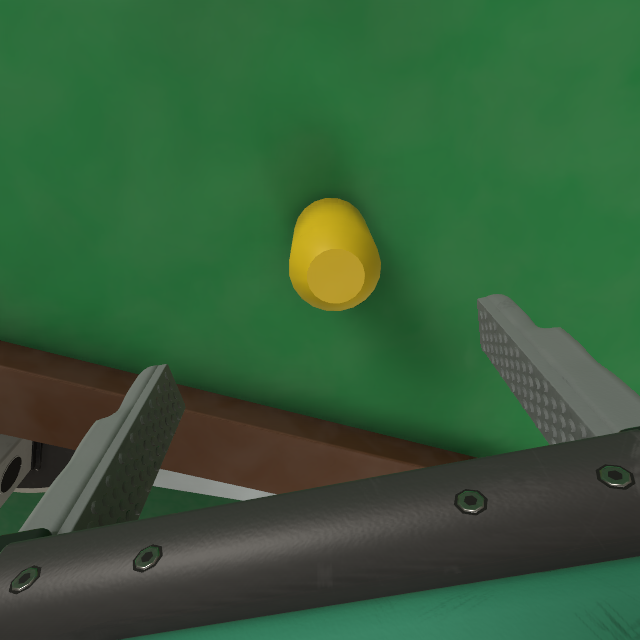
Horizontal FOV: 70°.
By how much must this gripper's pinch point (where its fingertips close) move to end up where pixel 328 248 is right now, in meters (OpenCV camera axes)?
(0.002, -0.041, 0.019)

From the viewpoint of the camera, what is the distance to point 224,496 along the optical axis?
135.8cm

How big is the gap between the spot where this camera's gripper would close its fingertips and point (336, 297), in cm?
3.6

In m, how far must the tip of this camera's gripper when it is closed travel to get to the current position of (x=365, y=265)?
0.045

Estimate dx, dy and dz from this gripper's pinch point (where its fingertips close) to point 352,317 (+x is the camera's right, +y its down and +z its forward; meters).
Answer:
(0.018, -0.014, 0.106)

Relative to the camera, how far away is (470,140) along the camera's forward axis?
0.229 metres

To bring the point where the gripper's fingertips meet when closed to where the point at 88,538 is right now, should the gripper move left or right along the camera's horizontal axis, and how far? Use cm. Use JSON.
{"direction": "left", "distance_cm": 4.1}

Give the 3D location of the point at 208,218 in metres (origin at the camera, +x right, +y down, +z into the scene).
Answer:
(-0.060, -0.055, 0.245)

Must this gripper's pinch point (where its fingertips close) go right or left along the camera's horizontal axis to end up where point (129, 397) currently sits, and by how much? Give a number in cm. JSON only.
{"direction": "left", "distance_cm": 6.3}

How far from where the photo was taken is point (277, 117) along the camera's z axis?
0.224 metres

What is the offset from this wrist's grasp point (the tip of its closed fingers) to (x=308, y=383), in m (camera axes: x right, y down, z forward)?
(-0.009, 0.028, 0.126)

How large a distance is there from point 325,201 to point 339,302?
67 millimetres

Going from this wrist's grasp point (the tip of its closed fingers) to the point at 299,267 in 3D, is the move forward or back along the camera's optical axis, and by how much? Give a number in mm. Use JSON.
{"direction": "forward", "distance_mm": 26}

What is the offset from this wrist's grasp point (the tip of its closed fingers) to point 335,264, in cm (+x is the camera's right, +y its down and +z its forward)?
(0.5, -3.5, 2.1)

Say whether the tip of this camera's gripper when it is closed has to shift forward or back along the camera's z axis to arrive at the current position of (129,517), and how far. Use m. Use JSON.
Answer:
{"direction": "back", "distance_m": 0.044}

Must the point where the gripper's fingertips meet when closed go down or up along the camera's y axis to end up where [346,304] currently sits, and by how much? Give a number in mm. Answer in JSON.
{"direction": "up", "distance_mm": 19}

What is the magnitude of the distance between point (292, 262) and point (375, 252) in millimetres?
35

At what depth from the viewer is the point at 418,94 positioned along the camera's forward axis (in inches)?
8.67

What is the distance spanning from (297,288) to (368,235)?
0.038 m

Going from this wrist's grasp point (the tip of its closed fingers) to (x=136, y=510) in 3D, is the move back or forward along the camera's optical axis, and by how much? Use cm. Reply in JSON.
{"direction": "back", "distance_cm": 4.0}
